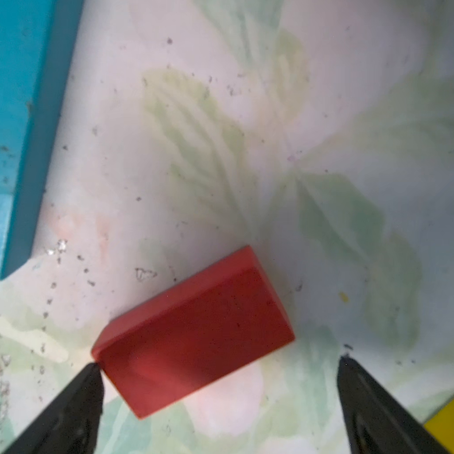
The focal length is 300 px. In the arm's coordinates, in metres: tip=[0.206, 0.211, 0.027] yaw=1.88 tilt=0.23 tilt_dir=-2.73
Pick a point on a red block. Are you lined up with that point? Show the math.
Red block: pixel (215, 322)
Going straight down, the gripper lands at: (211, 366)
Error right in the image ≈ 0.002 m
Error up in the image ≈ 0.015 m
Image right, in the arm's axes = (cos(yaw), sin(yaw)) = (cos(1.88), sin(1.88)) = (-0.304, 0.953)
Image up, in the arm's axes = (-sin(yaw), cos(yaw)) = (-0.953, -0.304)
Move = error right · image right + error up · image up = 0.002 · (-0.304, 0.953) + 0.015 · (-0.953, -0.304) = (-0.015, -0.003) m
Target = tip + move = (0.206, 0.211) + (-0.015, -0.003) = (0.191, 0.208) m
Distance to move = √((-0.015)² + (-0.003)²) = 0.015 m
Lined up (within 0.02 m)? 0.015 < 0.02, so yes
